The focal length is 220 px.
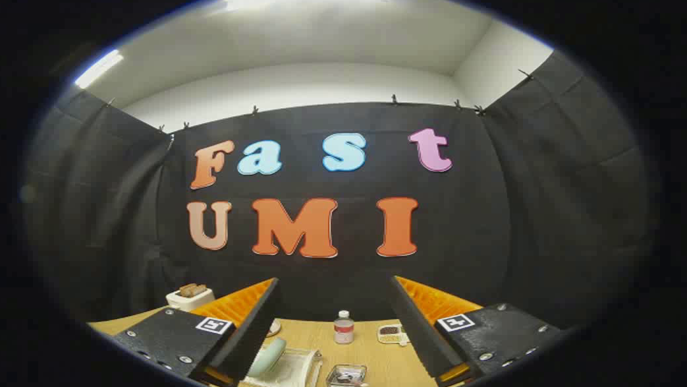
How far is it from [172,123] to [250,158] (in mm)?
1066

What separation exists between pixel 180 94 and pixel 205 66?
0.362 m

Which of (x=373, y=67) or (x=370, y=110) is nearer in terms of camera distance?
(x=370, y=110)

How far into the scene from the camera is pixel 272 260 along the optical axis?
0.765 m

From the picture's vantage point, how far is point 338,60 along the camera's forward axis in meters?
1.468

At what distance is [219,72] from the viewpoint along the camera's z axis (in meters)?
1.341

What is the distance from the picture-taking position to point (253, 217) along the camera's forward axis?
2.664 feet

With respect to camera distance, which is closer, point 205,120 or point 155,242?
point 155,242

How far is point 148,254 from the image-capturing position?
0.733m

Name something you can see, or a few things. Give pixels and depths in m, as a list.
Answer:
- table [375, 362]: 0.416 m

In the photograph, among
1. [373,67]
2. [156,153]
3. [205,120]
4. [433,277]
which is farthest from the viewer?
[373,67]

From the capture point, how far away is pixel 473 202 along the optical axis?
30.91 inches

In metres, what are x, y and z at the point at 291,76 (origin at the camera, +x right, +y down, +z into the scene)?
(-0.369, -1.021, 1.368)

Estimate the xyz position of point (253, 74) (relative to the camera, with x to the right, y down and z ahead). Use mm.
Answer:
(-684, -1107, 1363)

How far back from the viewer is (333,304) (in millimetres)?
710

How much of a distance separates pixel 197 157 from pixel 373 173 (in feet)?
2.826

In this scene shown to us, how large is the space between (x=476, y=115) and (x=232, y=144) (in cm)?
123.1

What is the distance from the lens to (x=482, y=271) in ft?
2.332
